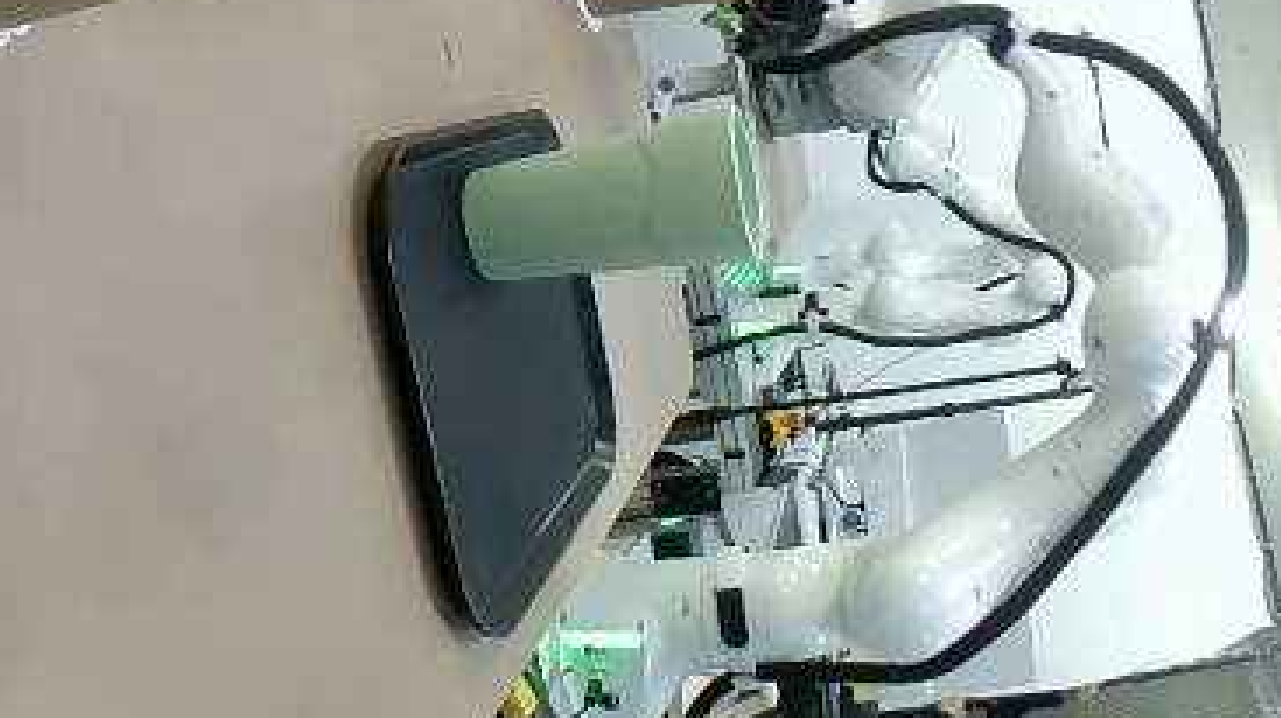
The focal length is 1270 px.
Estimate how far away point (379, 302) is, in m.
0.598
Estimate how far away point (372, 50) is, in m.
0.625
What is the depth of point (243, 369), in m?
0.474
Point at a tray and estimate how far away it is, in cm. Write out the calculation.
Pixel: (498, 376)
Edge pixels: (446, 130), (548, 581)
Size in pixels = √((548 − 446)² + (581 − 130)²) = 462 px
Actual size ≈ 26.6 cm
Depth = focal length × actual size ÷ size in pixels = 1270 × 26.6 ÷ 462 = 73.1 cm
